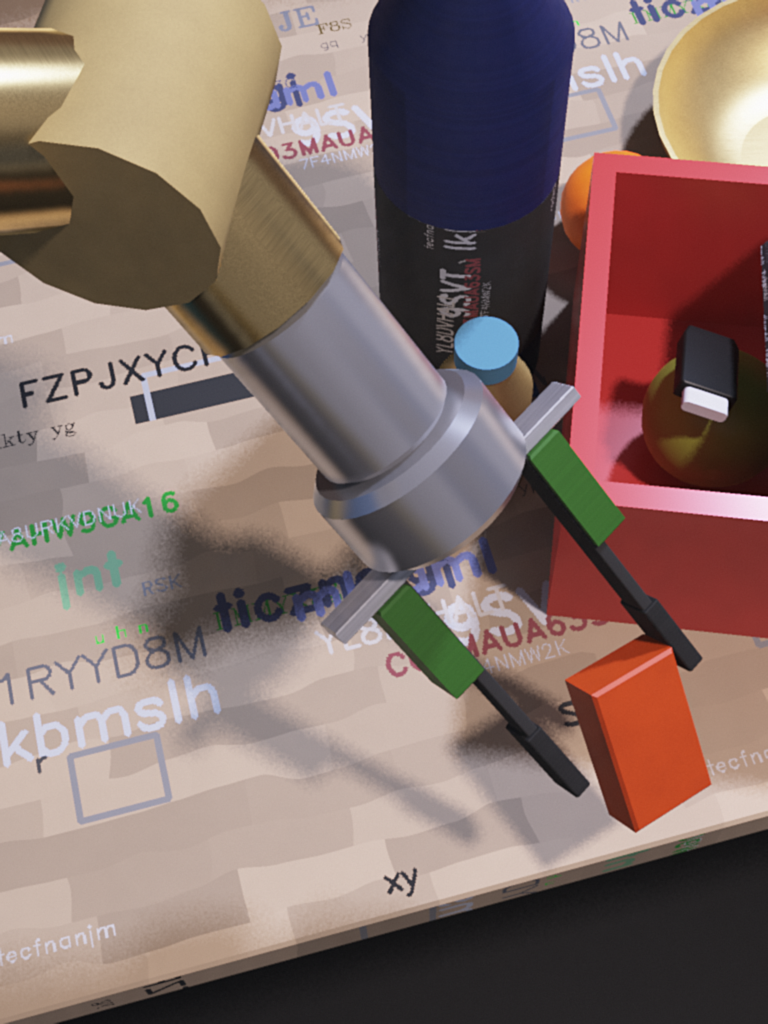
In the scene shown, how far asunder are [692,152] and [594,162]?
0.163 meters

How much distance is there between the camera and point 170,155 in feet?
1.372

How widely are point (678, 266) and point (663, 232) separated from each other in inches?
1.15

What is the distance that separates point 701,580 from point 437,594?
0.450 ft

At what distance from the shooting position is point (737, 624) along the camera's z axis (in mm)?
735

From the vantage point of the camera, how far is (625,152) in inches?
32.65

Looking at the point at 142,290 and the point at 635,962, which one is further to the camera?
the point at 635,962

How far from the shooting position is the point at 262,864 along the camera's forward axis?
0.696m

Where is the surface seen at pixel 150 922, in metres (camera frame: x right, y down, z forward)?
(-0.108, 0.189, 0.685)

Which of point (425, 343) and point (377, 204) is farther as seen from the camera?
point (425, 343)

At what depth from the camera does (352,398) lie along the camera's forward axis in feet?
1.591

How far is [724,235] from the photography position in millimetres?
767

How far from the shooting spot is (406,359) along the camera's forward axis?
495mm

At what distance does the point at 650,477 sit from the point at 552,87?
24.2cm

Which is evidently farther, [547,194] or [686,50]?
[686,50]

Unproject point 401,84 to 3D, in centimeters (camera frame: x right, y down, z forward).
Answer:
(0.7, -17.6, 61.3)

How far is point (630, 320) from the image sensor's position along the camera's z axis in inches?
32.89
